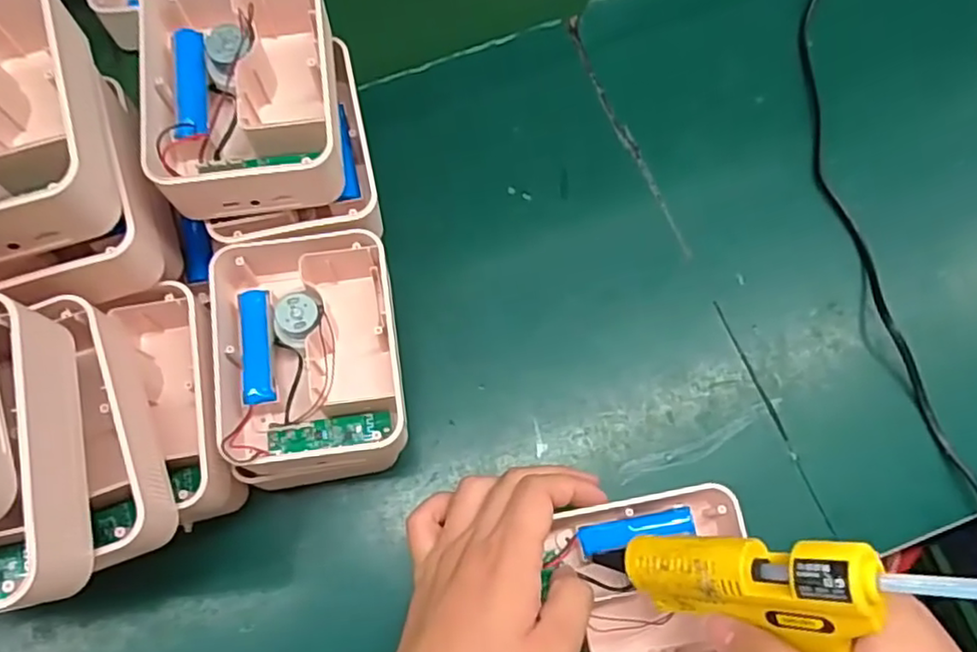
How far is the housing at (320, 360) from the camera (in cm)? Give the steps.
Edges: (310, 235), (310, 485)
Real size ≈ 14.3 cm
Size in the image = 485 - 235 = 250 px
Focal length ≈ 650 px
Depth = focal length * real size / size in the image = 650 * 14.3 / 250 = 37.2 cm
